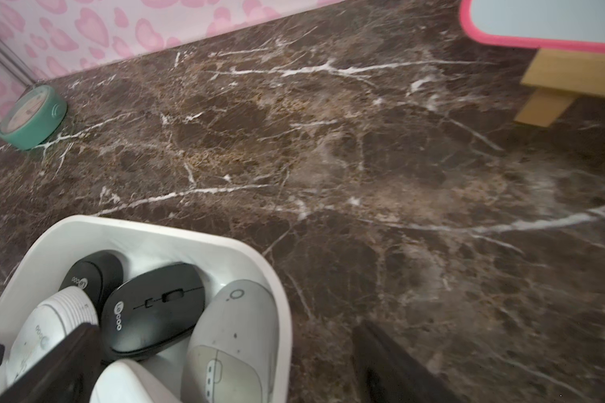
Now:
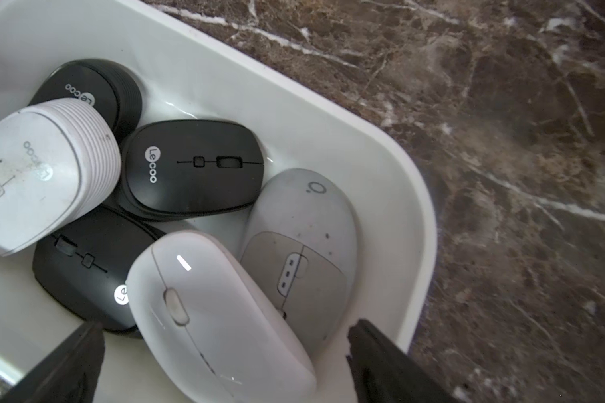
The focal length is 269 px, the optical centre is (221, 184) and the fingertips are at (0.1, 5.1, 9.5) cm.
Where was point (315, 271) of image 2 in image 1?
[228, 372]
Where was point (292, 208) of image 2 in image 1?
[213, 319]
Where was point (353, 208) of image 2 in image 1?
[274, 299]
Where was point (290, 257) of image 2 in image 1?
[208, 364]
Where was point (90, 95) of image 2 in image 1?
[85, 279]
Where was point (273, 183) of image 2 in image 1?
[213, 300]
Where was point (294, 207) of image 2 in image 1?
[215, 317]
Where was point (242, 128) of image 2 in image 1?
[185, 265]
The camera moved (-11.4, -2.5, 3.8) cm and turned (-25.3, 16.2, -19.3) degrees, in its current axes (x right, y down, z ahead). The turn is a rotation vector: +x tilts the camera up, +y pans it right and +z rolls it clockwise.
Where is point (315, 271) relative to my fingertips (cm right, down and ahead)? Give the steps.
In image 1: (228, 372)
Lens distortion: small
Corrected for the turn = (228, 372) rotated by (25.3, -16.2, 19.3) degrees = (118, 218)
Shift in x = 118 - 315 = -197 px
Pixels from centre = 118 - 221 = -103 px
Depth = (focal length * move right - pixels from centre * move ahead) / shift = (269 * (-11.4) - (-103) * 3.8) / (-197) = (-3066.6 - (-391.4)) / (-197) = -2675.2 / (-197) = 13.6 cm
Right of the camera: about 4.8 cm
Down from the camera: about 4.1 cm
From the fingertips = (right, down, depth) - fingertips = (4.8, 4.1, 13.6) - (0.1, 5.1, 9.5) = (4.7, -1.0, 4.1) cm
Between the fingers? no
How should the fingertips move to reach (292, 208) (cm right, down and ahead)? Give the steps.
In image 1: (213, 319)
Lens distortion: small
Corrected for the turn = (213, 319) rotated by (25.3, -16.2, 19.3) degrees = (115, 174)
Shift in x = 115 - 292 = -177 px
Pixels from centre = 115 - 221 = -106 px
Depth = (focal length * move right - pixels from centre * move ahead) / shift = (269 * (-11.4) - (-106) * 3.8) / (-177) = (-3066.6 - (-402.8)) / (-177) = -2663.8 / (-177) = 15.0 cm
Right of the camera = (x - centre x) * depth / focal length = (292 - 221) * 15.0 / 269 = 4.0 cm
Down from the camera = (y - centre y) * depth / focal length = (208 - 184) * 15.0 / 269 = 1.3 cm
From the fingertips = (right, down, depth) - fingertips = (4.0, 1.3, 15.0) - (0.1, 5.1, 9.5) = (3.9, -3.8, 5.5) cm
Between the fingers? no
